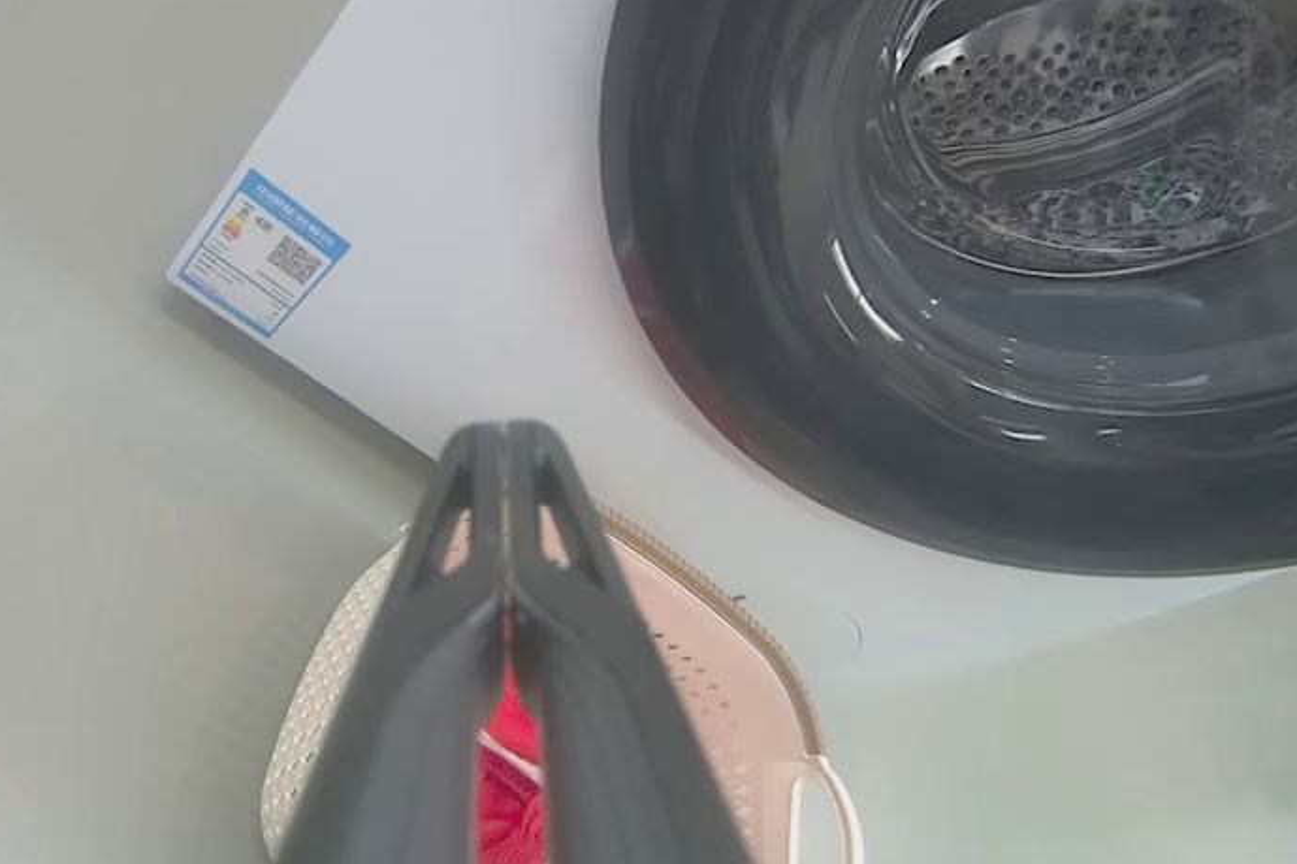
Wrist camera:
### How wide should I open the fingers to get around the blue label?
Somewhere near 7.0 cm.

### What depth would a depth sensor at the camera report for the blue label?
Maybe 54.4 cm.

